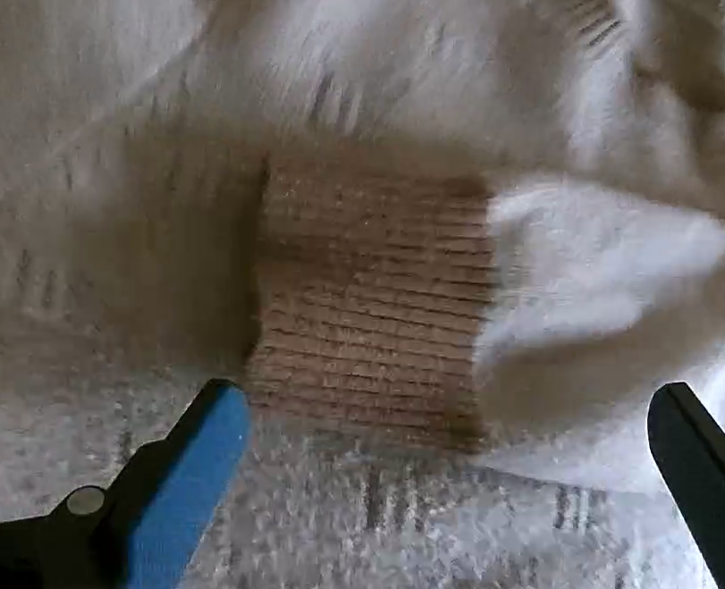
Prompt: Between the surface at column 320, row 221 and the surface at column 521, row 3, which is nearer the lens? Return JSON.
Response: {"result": "surface at column 320, row 221"}

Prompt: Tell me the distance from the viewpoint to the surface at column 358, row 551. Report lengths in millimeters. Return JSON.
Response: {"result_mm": 153}

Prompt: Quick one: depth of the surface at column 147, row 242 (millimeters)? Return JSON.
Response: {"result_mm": 143}

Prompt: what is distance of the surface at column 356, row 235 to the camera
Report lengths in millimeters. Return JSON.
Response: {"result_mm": 145}

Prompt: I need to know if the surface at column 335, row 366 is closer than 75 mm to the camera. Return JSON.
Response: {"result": false}

